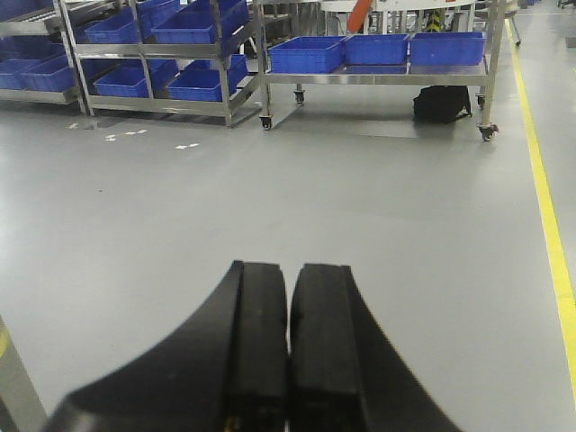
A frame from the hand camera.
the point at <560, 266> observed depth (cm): 154
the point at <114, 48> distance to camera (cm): 317
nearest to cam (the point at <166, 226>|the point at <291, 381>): point at <291, 381>
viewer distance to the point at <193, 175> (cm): 240
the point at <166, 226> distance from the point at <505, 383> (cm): 138
